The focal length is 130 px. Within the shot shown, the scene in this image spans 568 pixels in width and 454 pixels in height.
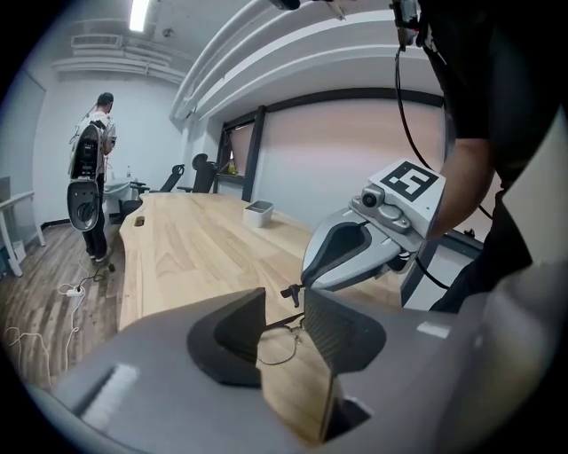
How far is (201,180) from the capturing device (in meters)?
1.144

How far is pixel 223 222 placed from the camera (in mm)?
505

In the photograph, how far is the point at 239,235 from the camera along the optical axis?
422 millimetres

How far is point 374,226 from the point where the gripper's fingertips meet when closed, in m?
0.118

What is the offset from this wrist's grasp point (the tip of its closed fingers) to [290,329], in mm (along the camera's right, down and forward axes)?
(4, 94, 51)

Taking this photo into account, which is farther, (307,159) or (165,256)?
(307,159)

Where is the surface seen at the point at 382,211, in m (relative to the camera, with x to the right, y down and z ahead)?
(0.113, -0.016, 0.131)

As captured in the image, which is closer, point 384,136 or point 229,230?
point 229,230

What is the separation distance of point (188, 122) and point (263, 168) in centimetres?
200.8

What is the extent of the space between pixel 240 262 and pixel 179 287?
0.450ft

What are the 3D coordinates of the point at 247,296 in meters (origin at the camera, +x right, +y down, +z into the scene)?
(-0.023, 0.047, 0.081)

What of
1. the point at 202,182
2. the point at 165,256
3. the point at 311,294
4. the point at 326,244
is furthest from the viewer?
the point at 202,182

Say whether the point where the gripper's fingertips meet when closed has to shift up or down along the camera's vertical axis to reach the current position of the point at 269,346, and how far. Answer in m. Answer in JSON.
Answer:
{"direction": "down", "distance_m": 0.097}

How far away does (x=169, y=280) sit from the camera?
0.600 feet

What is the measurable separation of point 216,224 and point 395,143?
3.793 feet

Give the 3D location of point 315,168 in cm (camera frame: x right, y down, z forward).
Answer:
(27.7, -48.1, 105.8)

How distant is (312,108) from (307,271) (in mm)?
1419

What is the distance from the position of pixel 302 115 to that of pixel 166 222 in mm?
1363

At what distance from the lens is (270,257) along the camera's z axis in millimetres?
333

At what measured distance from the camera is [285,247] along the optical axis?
0.402 m

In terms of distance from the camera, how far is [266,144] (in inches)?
53.66

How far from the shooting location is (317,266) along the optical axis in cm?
13.2

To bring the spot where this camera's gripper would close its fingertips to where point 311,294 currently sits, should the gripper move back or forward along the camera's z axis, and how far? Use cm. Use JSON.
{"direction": "back", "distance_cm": 2.4}

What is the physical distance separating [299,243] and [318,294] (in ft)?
1.245

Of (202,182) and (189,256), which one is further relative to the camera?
(202,182)

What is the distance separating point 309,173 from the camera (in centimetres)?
109.9

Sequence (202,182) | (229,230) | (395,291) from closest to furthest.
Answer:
(395,291) < (229,230) < (202,182)
